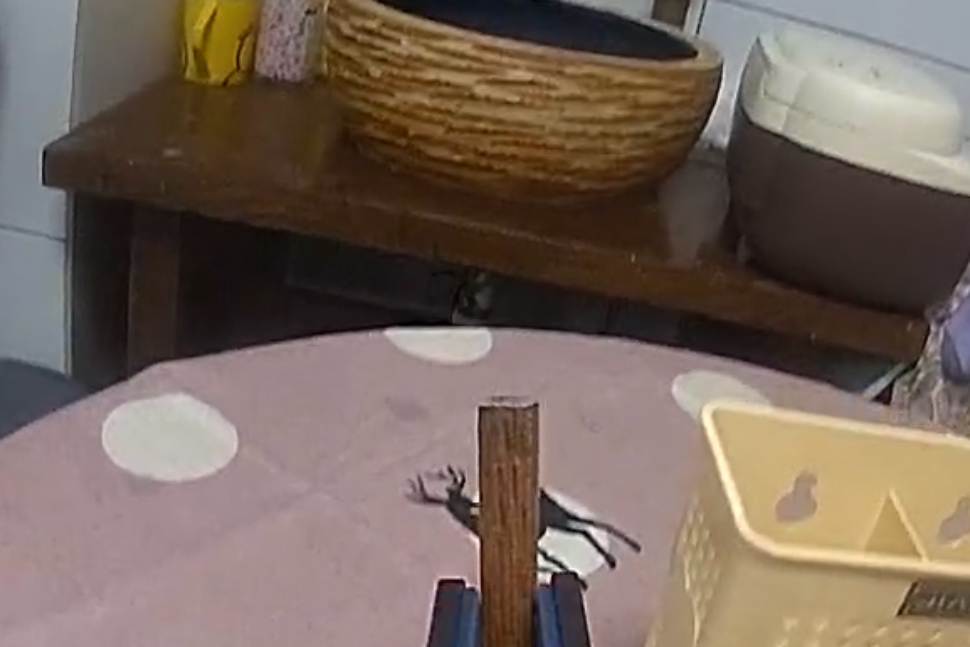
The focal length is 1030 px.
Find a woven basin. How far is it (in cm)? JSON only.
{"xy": [510, 93], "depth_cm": 81.8}
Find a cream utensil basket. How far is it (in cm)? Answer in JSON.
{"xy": [885, 609], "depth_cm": 24.9}
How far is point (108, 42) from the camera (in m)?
0.91
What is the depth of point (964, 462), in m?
0.31
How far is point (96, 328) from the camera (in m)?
1.01
